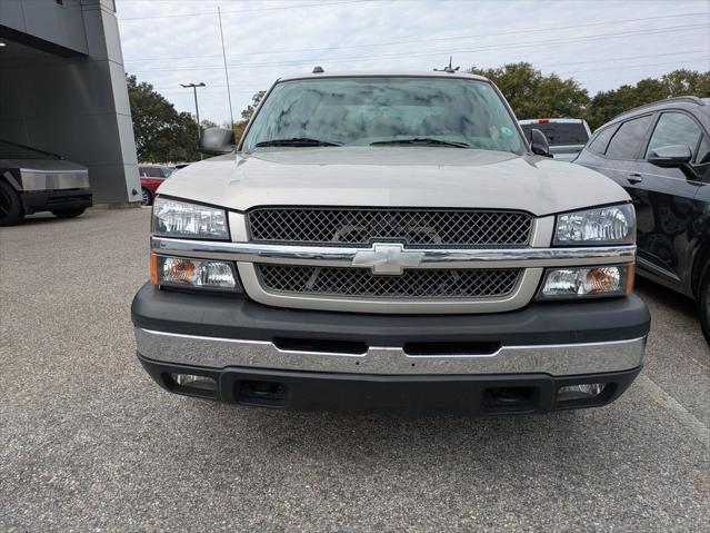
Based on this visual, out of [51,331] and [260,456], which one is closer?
[260,456]

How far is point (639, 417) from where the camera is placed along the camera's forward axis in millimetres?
2523

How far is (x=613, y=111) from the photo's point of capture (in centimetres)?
4547

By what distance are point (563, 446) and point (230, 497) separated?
145cm

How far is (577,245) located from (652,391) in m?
1.47

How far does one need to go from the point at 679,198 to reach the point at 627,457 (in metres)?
2.32

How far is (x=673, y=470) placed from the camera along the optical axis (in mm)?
2102

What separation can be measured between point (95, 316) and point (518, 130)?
358 centimetres

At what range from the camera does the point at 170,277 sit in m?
1.98

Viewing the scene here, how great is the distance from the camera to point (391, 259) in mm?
1790

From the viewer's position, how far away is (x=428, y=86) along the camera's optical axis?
3248 mm

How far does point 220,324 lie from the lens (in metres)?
1.82

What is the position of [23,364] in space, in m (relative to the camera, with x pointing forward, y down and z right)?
(3.26, 0.62, -2.11)

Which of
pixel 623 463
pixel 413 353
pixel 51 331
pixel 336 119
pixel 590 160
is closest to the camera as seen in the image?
pixel 413 353

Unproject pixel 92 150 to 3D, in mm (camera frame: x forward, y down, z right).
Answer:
(14539, -3294, -7474)

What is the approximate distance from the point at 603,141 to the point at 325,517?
16.3 ft

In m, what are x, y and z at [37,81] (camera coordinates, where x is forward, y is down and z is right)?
(14.20, -5.13, -8.84)

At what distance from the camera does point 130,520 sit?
6.06 ft

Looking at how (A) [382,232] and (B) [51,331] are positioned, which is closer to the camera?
(A) [382,232]

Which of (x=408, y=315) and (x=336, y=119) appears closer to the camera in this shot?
(x=408, y=315)

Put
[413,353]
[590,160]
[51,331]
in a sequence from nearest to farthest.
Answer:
[413,353]
[51,331]
[590,160]

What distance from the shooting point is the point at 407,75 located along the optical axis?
334 cm

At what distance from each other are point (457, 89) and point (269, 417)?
227cm
